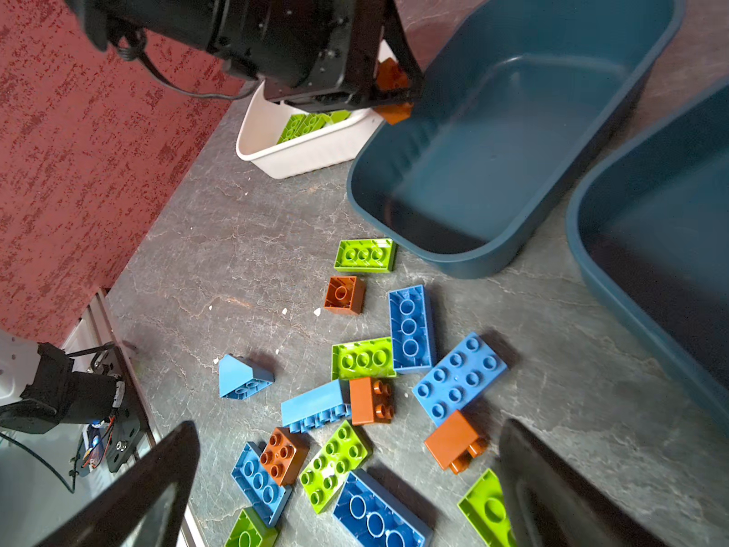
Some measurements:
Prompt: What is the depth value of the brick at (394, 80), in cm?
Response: 23.2

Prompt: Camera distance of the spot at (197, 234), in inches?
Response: 20.4

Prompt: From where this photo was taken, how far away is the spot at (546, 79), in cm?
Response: 30.2

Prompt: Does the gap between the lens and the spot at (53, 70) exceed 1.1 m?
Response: no

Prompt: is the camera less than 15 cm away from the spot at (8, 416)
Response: no

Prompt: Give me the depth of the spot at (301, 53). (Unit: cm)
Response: 16.9

